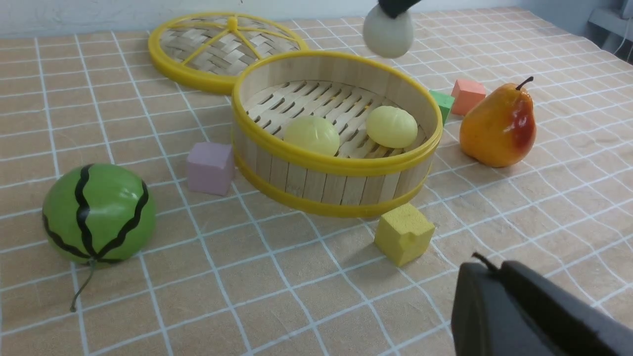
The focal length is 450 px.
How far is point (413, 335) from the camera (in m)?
0.346
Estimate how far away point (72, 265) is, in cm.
34.7
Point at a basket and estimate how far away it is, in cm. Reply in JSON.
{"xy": [336, 163], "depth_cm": 39.2}
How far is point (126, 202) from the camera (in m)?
0.321
